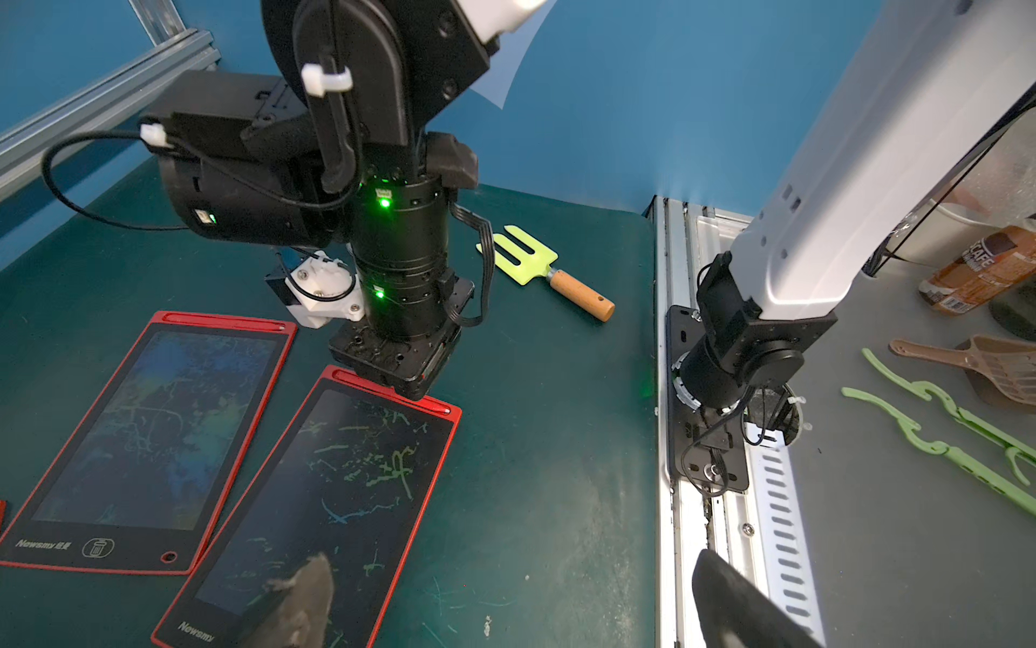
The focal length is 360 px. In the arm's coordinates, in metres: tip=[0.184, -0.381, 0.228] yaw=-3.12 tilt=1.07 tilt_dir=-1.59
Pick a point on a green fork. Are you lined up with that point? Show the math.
Green fork: pixel (524, 256)
Where the gripper would land if lowered straight down: (490, 597)
Error right in the image: about 0.031 m
Error up in the image: about 0.333 m
Image right, in the arm's axes = (cos(yaw), sin(yaw)) = (cos(-3.12), sin(-3.12)) = (-1.000, -0.022)
Image up, in the arm's axes = (-sin(yaw), cos(yaw)) = (0.022, -1.000)
Move = error right * image right + error up * image up = 0.031 * (-1.000, -0.022) + 0.333 * (0.022, -1.000) = (-0.024, -0.334) m
Target = tip + move = (0.184, -0.381) + (-0.024, -0.334) = (0.160, -0.715) m
Length of the move = sqrt((-0.024)^2 + (-0.334)^2) = 0.335 m
Lined up (within 0.02 m)? 0.335 >= 0.02, so no
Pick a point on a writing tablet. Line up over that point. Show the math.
Writing tablet: pixel (337, 493)
Where the gripper would land if lowered straight down: (490, 597)
Error right in the image: about -0.128 m
Error up in the image: about 0.067 m
Image right, in the arm's axes = (cos(yaw), sin(yaw)) = (cos(-3.12), sin(-3.12)) = (-1.000, -0.022)
Image up, in the arm's axes = (-sin(yaw), cos(yaw)) = (0.022, -1.000)
Move = error right * image right + error up * image up = -0.128 * (-1.000, -0.022) + 0.067 * (0.022, -1.000) = (0.129, -0.064) m
Target = tip + move = (0.184, -0.381) + (0.129, -0.064) = (0.313, -0.445) m
Length of the move = sqrt(0.129^2 + (-0.064)^2) = 0.144 m
Lined up before the move (within 0.02 m)? 0.144 >= 0.02, so no
